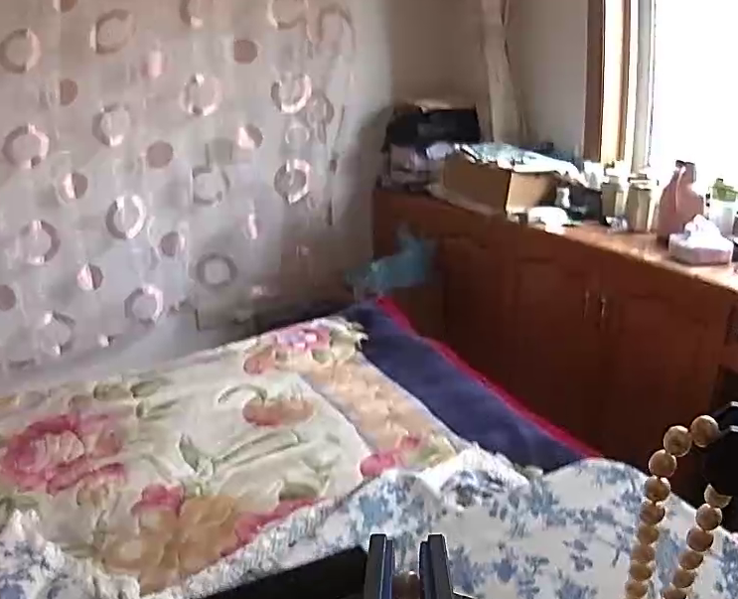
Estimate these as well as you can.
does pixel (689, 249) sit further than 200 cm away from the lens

no

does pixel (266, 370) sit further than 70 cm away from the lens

yes

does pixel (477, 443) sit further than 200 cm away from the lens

no

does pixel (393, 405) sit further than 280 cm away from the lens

no

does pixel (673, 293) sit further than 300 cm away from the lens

no

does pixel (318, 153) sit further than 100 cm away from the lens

yes

